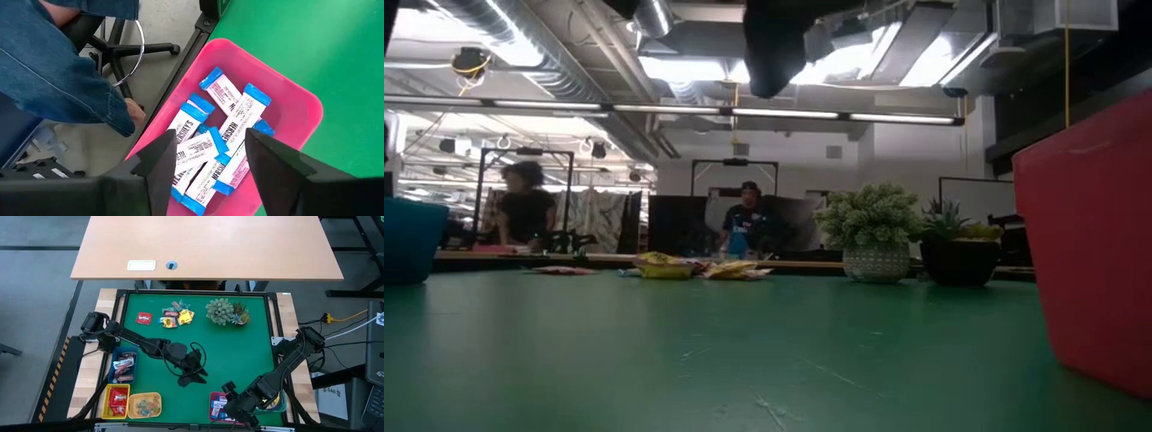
> How far is the pink tray at (300,108) from where the fingertips are, in centimetres?
13.4 centimetres
